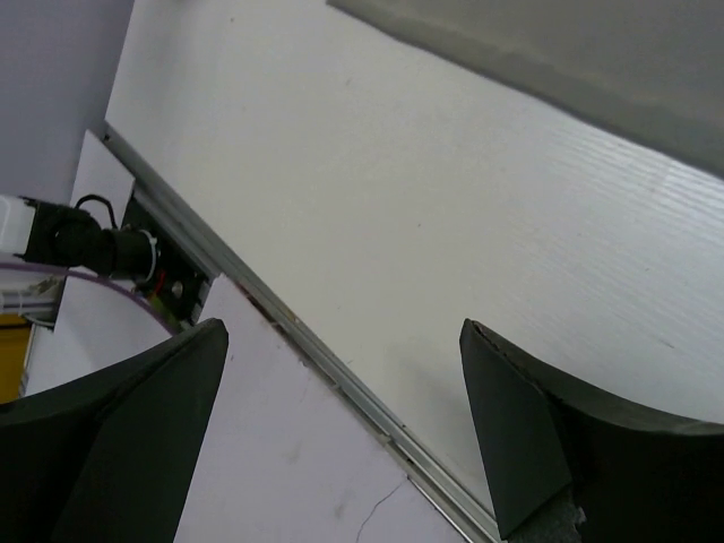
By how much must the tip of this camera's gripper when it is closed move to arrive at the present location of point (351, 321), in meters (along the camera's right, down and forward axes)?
(-0.003, 0.020, 0.222)

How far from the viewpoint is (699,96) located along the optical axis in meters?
0.224

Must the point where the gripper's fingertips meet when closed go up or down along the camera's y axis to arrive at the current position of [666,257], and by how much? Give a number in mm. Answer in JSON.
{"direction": "up", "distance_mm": 28}

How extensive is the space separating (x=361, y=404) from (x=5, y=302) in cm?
71.3

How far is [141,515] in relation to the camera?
0.092m

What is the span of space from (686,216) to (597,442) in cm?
22.2

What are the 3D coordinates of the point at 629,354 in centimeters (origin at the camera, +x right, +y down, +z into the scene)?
(15.0, 4.3, 24.6)

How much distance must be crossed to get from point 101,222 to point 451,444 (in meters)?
0.612

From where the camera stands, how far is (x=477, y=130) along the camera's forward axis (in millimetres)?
303

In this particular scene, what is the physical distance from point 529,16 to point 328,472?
37.3 cm

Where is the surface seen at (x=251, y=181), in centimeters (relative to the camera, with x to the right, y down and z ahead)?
(-11.3, -9.9, 45.4)

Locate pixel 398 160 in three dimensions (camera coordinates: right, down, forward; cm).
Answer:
(2.8, -9.2, 34.3)

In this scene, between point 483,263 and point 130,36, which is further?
point 130,36

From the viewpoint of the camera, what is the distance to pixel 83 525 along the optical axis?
7.5cm

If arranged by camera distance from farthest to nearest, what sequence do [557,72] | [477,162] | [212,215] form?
[212,215]
[477,162]
[557,72]

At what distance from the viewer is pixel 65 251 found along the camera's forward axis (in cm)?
44.8

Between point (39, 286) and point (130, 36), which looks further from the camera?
point (39, 286)

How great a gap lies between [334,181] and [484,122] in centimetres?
13.8

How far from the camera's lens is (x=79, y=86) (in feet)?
2.191

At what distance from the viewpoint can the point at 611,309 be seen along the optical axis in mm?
252

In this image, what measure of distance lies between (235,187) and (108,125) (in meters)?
0.356

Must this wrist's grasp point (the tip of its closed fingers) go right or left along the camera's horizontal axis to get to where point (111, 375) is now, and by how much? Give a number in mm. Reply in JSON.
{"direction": "left", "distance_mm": 47}

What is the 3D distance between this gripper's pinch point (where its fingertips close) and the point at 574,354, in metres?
0.178

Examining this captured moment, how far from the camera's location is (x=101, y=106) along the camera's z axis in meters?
0.702

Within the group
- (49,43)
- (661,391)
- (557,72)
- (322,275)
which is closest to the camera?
(661,391)

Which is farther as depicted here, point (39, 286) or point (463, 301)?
point (39, 286)

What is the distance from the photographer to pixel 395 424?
34.3 centimetres
